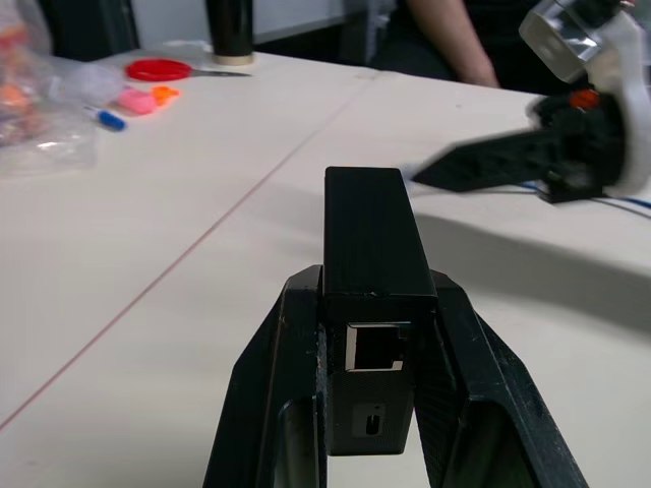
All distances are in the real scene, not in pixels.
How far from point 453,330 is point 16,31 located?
0.431 metres

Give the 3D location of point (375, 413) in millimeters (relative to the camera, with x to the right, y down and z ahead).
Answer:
(10, 34, 82)

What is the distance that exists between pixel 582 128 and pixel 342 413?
0.609ft

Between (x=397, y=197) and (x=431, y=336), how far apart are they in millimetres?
37

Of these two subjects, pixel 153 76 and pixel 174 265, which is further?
pixel 153 76

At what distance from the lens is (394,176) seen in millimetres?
102

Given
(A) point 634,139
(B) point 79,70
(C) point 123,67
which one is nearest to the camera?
(A) point 634,139

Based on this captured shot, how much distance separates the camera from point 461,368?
2.38 inches

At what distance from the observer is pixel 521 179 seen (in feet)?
0.676

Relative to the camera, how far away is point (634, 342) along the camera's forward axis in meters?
0.198

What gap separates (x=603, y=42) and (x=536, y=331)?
141mm

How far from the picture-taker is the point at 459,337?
0.065 metres

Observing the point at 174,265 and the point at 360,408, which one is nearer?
the point at 360,408

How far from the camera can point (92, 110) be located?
0.389 meters

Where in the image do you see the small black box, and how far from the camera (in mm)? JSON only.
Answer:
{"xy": [370, 260], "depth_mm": 76}

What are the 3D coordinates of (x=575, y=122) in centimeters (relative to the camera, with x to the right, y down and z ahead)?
(12.0, -5.9, 19.1)

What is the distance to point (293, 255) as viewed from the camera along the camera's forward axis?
23.9cm

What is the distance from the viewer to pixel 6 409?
0.517ft
